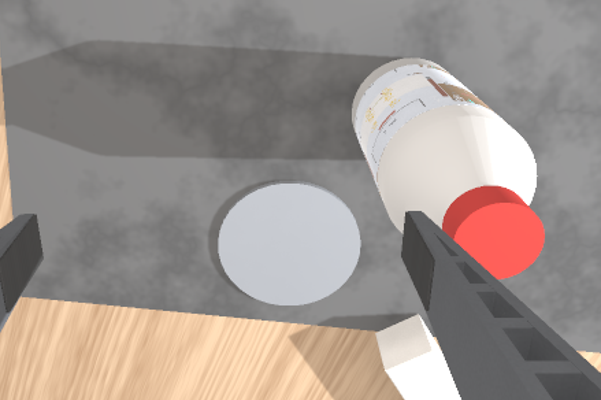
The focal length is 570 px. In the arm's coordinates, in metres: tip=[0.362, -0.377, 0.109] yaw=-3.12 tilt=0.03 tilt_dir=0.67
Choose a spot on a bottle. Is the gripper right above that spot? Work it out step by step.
Bottle: pixel (449, 162)
Where the gripper would land: (243, 84)
Gap right in the image ≈ 0.081 m
Gap up in the image ≈ 0.001 m
Image right, in the arm's axes = (cos(yaw), sin(yaw)) = (cos(-3.12), sin(-3.12)) = (-1.000, -0.022)
Image up, in the arm's axes = (-sin(yaw), cos(yaw)) = (0.022, -1.000)
Move = gap right · image right + gap up · image up = 0.081 · (-1.000, -0.022) + 0.001 · (0.022, -1.000) = (-0.081, -0.003) m
Target = tip + move = (0.362, -0.377) + (-0.081, -0.003) = (0.281, -0.380) m
Distance to move = √((-0.081)² + (-0.003)²) = 0.081 m
Lined up (within 0.02 m)? 0.081 ≥ 0.02, so no
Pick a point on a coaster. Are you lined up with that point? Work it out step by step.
Coaster: pixel (289, 243)
Where the gripper would land: (243, 84)
Gap right in the image ≈ 0.027 m
Gap up in the image ≈ -0.100 m
Image right, in the arm's axes = (cos(yaw), sin(yaw)) = (cos(-3.12), sin(-3.12)) = (-1.000, -0.022)
Image up, in the arm's axes = (-sin(yaw), cos(yaw)) = (0.022, -1.000)
Move = gap right · image right + gap up · image up = 0.027 · (-1.000, -0.022) + (-0.100) · (0.022, -1.000) = (-0.029, 0.099) m
Target = tip + move = (0.362, -0.377) + (-0.029, 0.099) = (0.333, -0.278) m
Distance to move = √((-0.029)² + 0.099²) = 0.103 m
Lined up (within 0.02 m)? 0.103 ≥ 0.02, so no
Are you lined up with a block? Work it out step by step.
Block: pixel (426, 385)
Where the gripper would land: (243, 84)
Gap right in the image ≈ 0.111 m
Gap up in the image ≈ -0.181 m
Image right, in the arm's axes = (cos(yaw), sin(yaw)) = (cos(-3.12), sin(-3.12)) = (-1.000, -0.022)
Image up, in the arm's axes = (-sin(yaw), cos(yaw)) = (0.022, -1.000)
Move = gap right · image right + gap up · image up = 0.111 · (-1.000, -0.022) + (-0.181) · (0.022, -1.000) = (-0.115, 0.179) m
Target = tip + move = (0.362, -0.377) + (-0.115, 0.179) = (0.247, -0.198) m
Distance to move = √((-0.115)² + 0.179²) = 0.213 m
Lined up (within 0.02 m)? 0.213 ≥ 0.02, so no
